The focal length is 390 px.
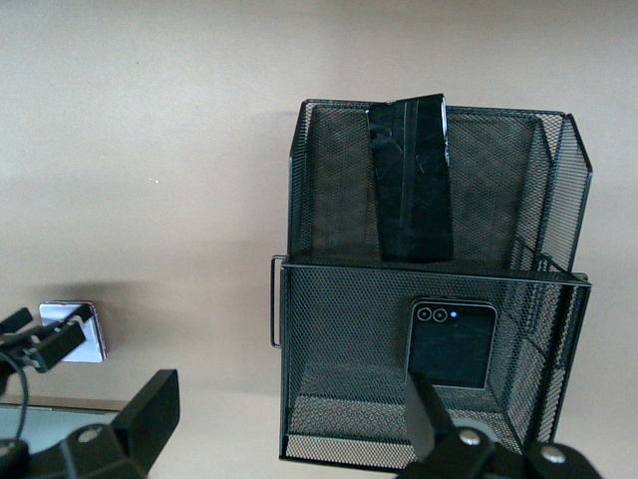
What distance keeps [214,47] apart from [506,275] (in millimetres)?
375

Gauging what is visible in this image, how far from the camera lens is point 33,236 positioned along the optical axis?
497 millimetres

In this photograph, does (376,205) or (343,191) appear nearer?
(376,205)

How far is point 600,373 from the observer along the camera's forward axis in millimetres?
476

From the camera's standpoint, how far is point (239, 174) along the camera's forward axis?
45.2 centimetres

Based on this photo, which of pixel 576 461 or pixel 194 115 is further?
pixel 194 115

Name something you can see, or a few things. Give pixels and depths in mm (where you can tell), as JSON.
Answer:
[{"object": "long slim black phone", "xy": [411, 180], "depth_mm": 357}, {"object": "small squarish black phone", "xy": [451, 344], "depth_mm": 335}, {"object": "black mesh basket", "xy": [419, 267]}]

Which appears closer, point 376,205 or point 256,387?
point 376,205

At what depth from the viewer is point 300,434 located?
385 millimetres

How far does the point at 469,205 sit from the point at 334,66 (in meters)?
0.214

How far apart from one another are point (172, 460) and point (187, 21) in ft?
1.946

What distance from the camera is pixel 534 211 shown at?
0.396m

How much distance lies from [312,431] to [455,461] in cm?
32.8

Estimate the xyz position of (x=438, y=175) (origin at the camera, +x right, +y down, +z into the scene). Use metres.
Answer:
(0.107, -0.061, 0.354)

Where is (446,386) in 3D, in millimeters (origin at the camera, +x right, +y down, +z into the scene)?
(113, 132, 348)

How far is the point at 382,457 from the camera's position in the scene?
36.8cm

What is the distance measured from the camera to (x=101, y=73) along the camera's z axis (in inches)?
17.20

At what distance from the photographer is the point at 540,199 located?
0.384 m
